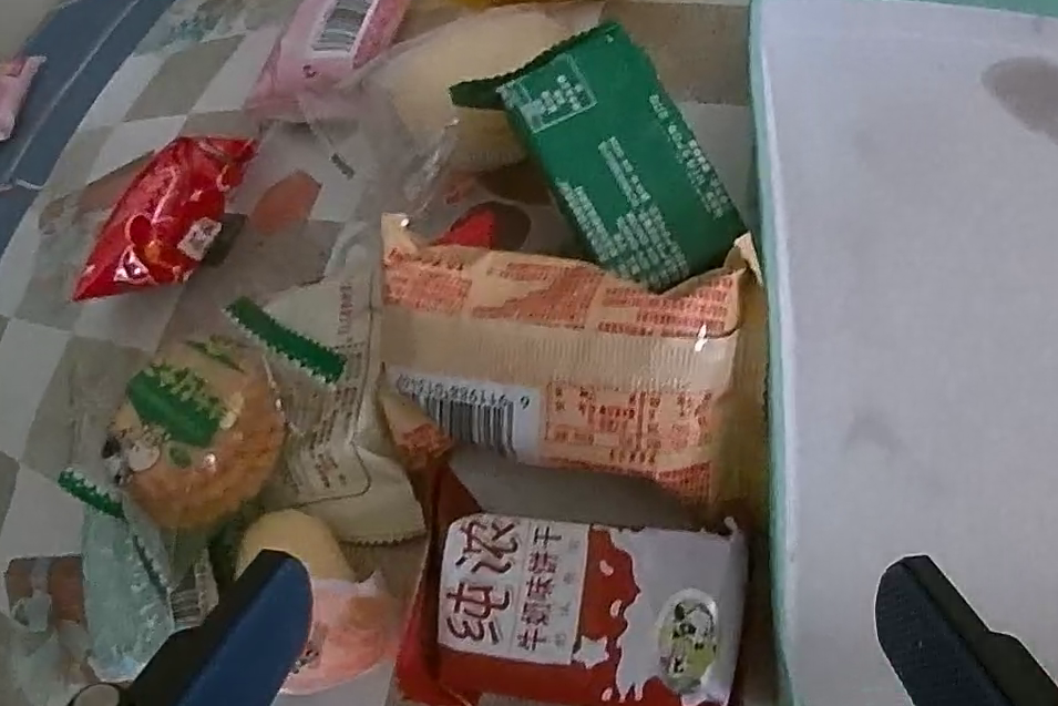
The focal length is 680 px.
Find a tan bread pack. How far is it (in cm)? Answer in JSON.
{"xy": [530, 358], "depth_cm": 14.0}
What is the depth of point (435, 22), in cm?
26.8
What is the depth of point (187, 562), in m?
0.138
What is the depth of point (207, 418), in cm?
14.5
